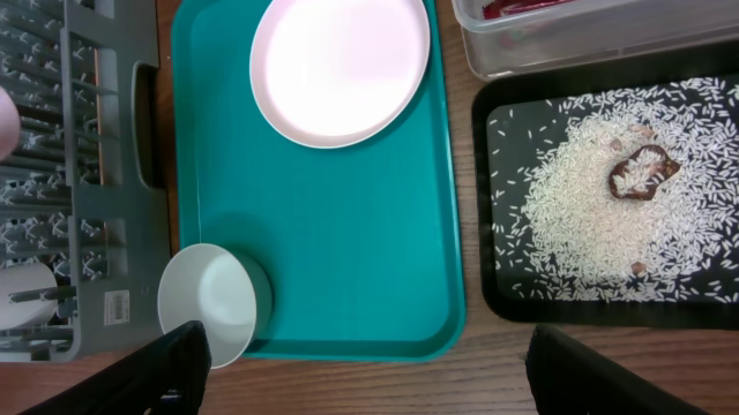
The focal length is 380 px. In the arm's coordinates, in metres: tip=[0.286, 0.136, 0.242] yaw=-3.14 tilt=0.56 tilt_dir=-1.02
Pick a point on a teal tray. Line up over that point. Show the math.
Teal tray: at (340, 214)
Where the gripper would land: (453, 258)
Gap right in the image ≈ -0.110 m
Gap up in the image ≈ 0.038 m
Image right, in the arm's axes = (cos(yaw), sin(yaw)) = (cos(-3.14), sin(-3.14)) = (-1.000, -0.002)
Image up, in the arm's axes = (-sin(yaw), cos(yaw)) = (0.002, -1.000)
Move = gap right × image right + gap up × image up = -0.110 × (-1.000, -0.002) + 0.038 × (0.002, -1.000) = (0.110, -0.038) m
New position = tip + move = (0.286, 0.136) + (0.110, -0.038) = (0.396, 0.098) m
Distance to move = √(0.110² + (-0.038)²) = 0.116 m
Lined up before moving (within 0.02 m)? 0.116 ≥ 0.02, so no
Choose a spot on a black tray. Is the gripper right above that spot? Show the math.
Black tray: at (707, 61)
Where the gripper would land: (453, 258)
Gap right in the image ≈ 0.182 m
Gap up in the image ≈ 0.149 m
Image right, in the arm's axes = (cos(yaw), sin(yaw)) = (cos(-3.14), sin(-3.14)) = (-1.000, -0.002)
Image up, in the arm's axes = (-sin(yaw), cos(yaw)) = (0.002, -1.000)
Move = gap right × image right + gap up × image up = 0.182 × (-1.000, -0.002) + 0.149 × (0.002, -1.000) = (-0.182, -0.149) m
New position = tip + move = (0.286, 0.136) + (-0.182, -0.149) = (0.104, -0.013) m
Distance to move = √((-0.182)² + (-0.149)²) = 0.235 m
Lined up (within 0.02 m)? 0.235 ≥ 0.02, so no
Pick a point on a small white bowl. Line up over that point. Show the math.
Small white bowl: at (214, 287)
Where the gripper would land: (453, 258)
Gap right in the image ≈ -0.257 m
Gap up in the image ≈ -0.042 m
Image right, in the arm's axes = (cos(yaw), sin(yaw)) = (cos(-3.14), sin(-3.14)) = (-1.000, -0.002)
Image up, in the arm's axes = (-sin(yaw), cos(yaw)) = (0.002, -1.000)
Move = gap right × image right + gap up × image up = -0.257 × (-1.000, -0.002) + (-0.042) × (0.002, -1.000) = (0.257, 0.043) m
New position = tip + move = (0.286, 0.136) + (0.257, 0.043) = (0.543, 0.179) m
Distance to move = √(0.257² + 0.043²) = 0.261 m
Lined up before moving (within 0.02 m)? 0.261 ≥ 0.02, so no
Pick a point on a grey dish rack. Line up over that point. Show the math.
Grey dish rack: at (83, 211)
Where the gripper would land: (453, 258)
Gap right in the image ≈ -0.339 m
Gap up in the image ≈ 0.040 m
Image right, in the arm's axes = (cos(yaw), sin(yaw)) = (cos(-3.14), sin(-3.14)) = (-1.000, -0.002)
Image up, in the arm's axes = (-sin(yaw), cos(yaw)) = (0.002, -1.000)
Move = gap right × image right + gap up × image up = -0.339 × (-1.000, -0.002) + 0.040 × (0.002, -1.000) = (0.339, -0.039) m
New position = tip + move = (0.286, 0.136) + (0.339, -0.039) = (0.625, 0.097) m
Distance to move = √(0.339² + (-0.039)²) = 0.341 m
Lined up before moving (within 0.02 m)? 0.341 ≥ 0.02, so no
